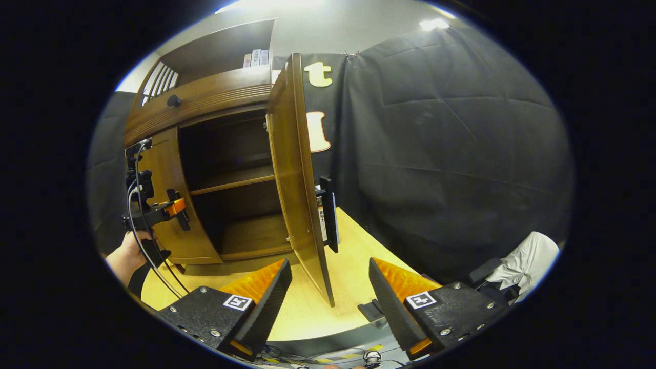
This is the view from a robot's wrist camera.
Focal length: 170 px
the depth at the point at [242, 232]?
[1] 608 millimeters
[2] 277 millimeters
1
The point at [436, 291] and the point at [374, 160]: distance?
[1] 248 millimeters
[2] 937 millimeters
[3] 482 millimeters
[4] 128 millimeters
2
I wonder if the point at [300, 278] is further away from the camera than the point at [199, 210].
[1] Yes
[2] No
1
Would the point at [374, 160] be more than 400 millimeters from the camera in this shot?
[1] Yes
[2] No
1
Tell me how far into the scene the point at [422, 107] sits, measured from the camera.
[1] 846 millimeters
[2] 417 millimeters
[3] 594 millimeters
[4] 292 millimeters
3
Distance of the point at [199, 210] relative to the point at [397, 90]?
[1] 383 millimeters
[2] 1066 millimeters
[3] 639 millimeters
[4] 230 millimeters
2
